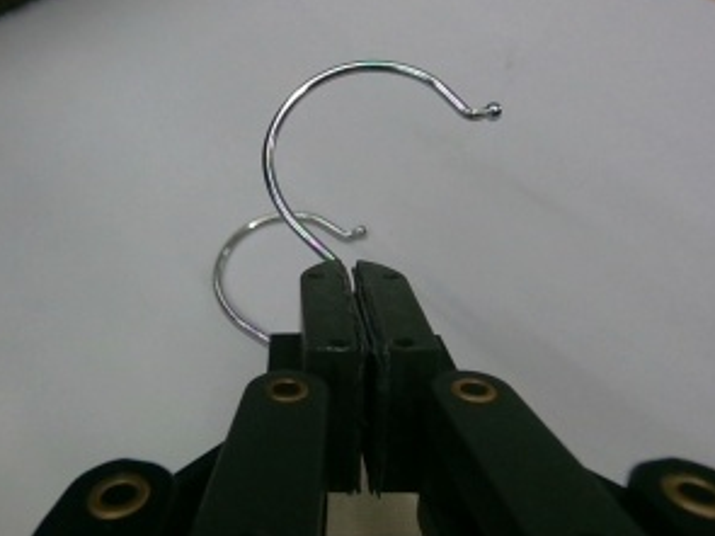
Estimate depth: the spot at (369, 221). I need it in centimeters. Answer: 17.8
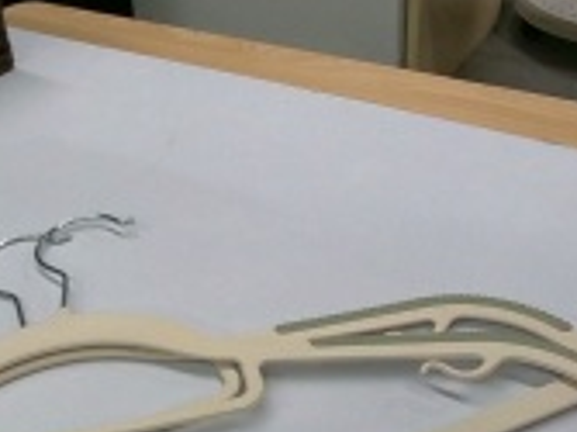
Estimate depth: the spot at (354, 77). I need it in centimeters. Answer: 56.1
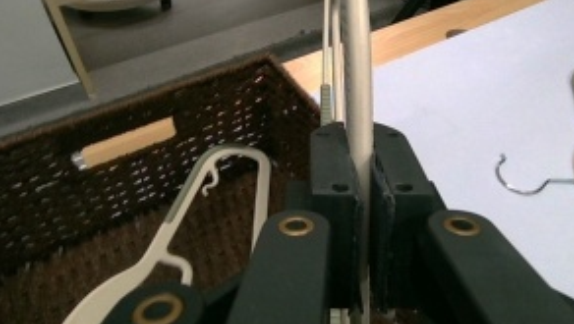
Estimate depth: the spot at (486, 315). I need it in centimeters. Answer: 5.3
